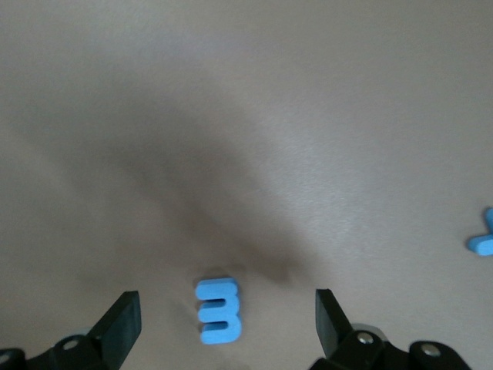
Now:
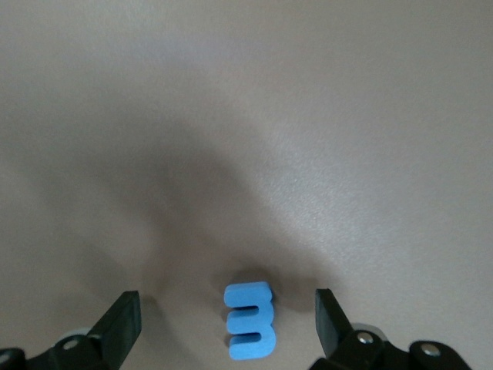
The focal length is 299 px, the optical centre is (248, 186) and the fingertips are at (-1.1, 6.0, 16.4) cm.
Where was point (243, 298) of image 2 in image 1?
[212, 292]
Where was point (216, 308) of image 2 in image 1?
[190, 299]
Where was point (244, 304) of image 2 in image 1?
[213, 297]
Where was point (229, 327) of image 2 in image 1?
[201, 316]
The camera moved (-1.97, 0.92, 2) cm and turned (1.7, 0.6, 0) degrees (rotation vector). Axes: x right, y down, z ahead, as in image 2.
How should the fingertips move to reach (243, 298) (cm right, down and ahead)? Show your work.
Match in image 1: (212, 292)
Lens distortion: small
Corrected for the turn = (212, 292) rotated by (-1.7, -0.6, 0) degrees = (208, 302)
Parallax in x = 208 - 243 = -35 px
Pixels from centre = 208 - 248 = -40 px
Depth = (focal length × move right - pixels from centre × move ahead) / parallax = (299 × (-1.97) - (-40) × 2) / (-35) = (-589.03 - (-80)) / (-35) = -509.03 / (-35) = 14.5 cm
Right of the camera = (x - centre x) × depth / focal length = (243 - 248) × 14.5 / 299 = -0.2 cm
Down from the camera = (y - centre y) × depth / focal length = (298 - 186) × 14.5 / 299 = 5.4 cm
Offset = (right, down, depth) - fingertips = (-0.2, 5.4, 14.5) - (-1.1, 6.0, 16.4) = (0.9, -0.6, -1.9) cm
If I closed now, would that point be between the fingertips? yes
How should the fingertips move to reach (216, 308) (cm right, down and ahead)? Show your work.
Match in image 1: (190, 299)
Lens distortion: small
Corrected for the turn = (190, 299) rotated by (-1.7, -0.6, 0) degrees = (186, 310)
Parallax in x = 186 - 216 = -30 px
Pixels from centre = 186 - 248 = -62 px
Depth = (focal length × move right - pixels from centre × move ahead) / parallax = (299 × (-1.97) - (-62) × 2) / (-30) = (-589.03 - (-124)) / (-30) = -465.03 / (-30) = 15.5 cm
Right of the camera = (x - centre x) × depth / focal length = (216 - 248) × 15.5 / 299 = -1.7 cm
Down from the camera = (y - centre y) × depth / focal length = (308 - 186) × 15.5 / 299 = 6.3 cm
Offset = (right, down, depth) - fingertips = (-1.7, 6.3, 15.5) - (-1.1, 6.0, 16.4) = (-0.6, 0.3, -0.9) cm
If I closed now, would that point be between the fingertips? yes
